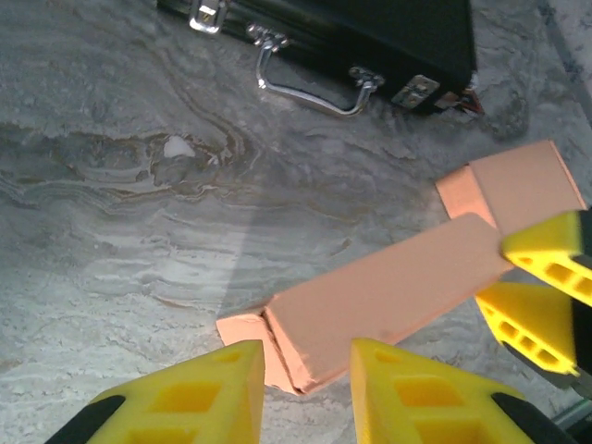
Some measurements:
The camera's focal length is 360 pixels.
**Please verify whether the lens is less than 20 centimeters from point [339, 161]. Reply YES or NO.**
NO.

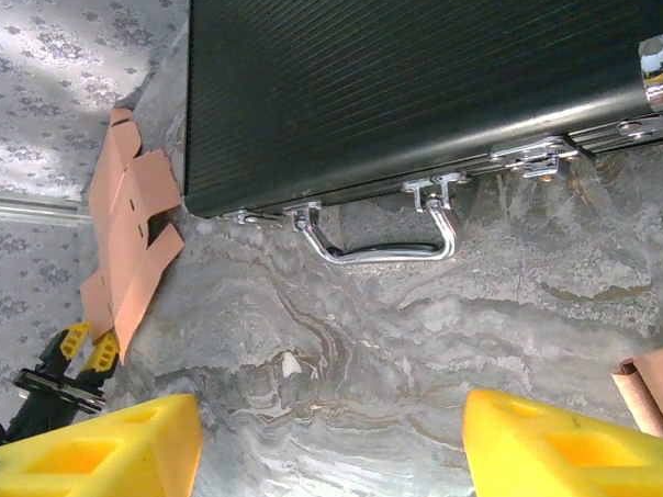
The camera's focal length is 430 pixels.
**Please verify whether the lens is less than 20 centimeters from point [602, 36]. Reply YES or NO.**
YES.

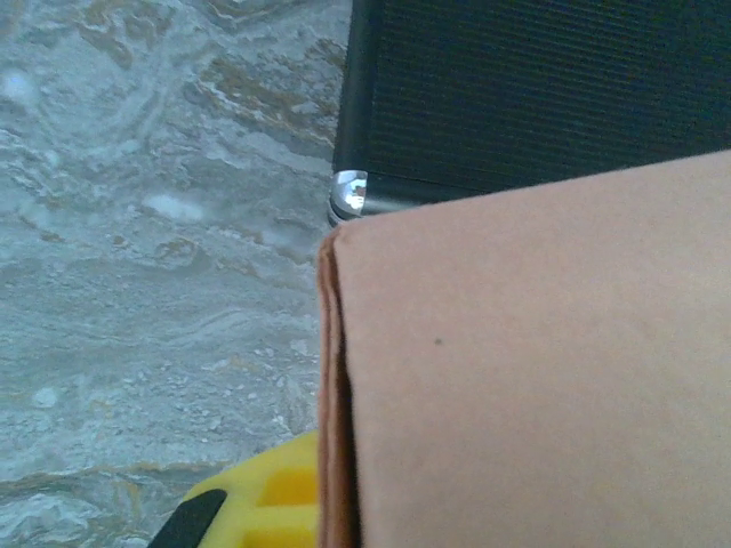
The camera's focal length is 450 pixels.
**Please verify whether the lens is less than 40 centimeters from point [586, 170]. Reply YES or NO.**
YES.

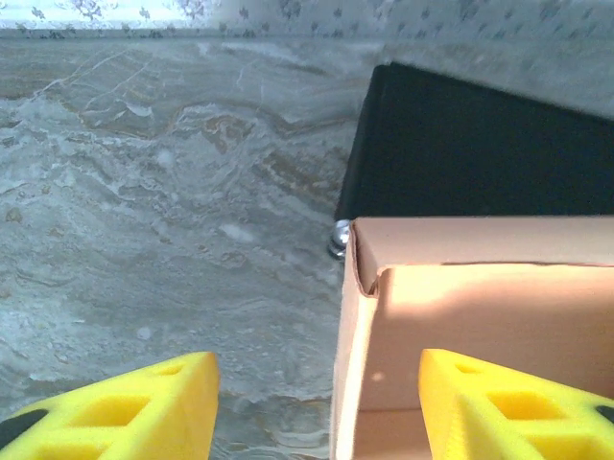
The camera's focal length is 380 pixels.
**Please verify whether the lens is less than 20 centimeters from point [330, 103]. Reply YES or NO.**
NO.

